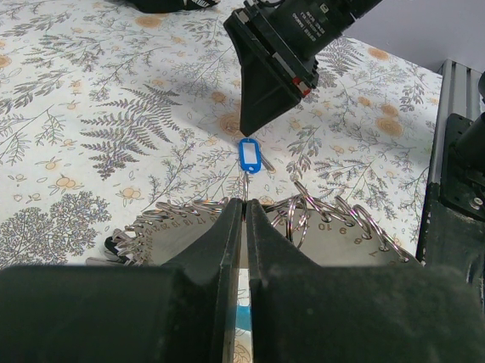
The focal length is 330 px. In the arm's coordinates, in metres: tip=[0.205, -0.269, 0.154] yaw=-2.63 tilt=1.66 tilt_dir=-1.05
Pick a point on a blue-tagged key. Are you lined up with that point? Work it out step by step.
Blue-tagged key: pixel (250, 151)
Going straight down, the gripper lands at: (207, 318)
Gap right in the image ≈ 0.032 m
Gap up in the image ≈ 0.181 m
Image right, in the arm's axes = (cos(yaw), sin(yaw)) = (cos(-2.63), sin(-2.63)) = (-0.872, -0.490)
Image up, in the arm's axes = (-sin(yaw), cos(yaw)) = (0.490, -0.872)
Move = gap right × image right + gap up × image up = 0.032 × (-0.872, -0.490) + 0.181 × (0.490, -0.872) = (0.061, -0.174) m
Target = tip + move = (0.205, -0.269) + (0.061, -0.174) = (0.266, -0.443) m
Distance to move = √(0.061² + (-0.174)²) = 0.184 m
Lined up (within 0.02 m)? 0.184 ≥ 0.02, so no
